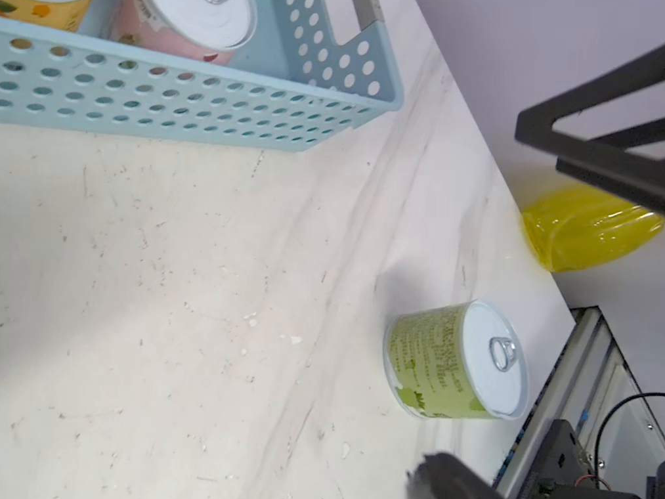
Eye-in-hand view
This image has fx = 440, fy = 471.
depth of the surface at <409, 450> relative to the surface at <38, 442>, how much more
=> Around 180 mm deeper.
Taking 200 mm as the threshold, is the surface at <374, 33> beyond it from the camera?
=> Yes
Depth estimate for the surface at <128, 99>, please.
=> That's 202 mm.
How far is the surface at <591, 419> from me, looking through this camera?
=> 578 mm.
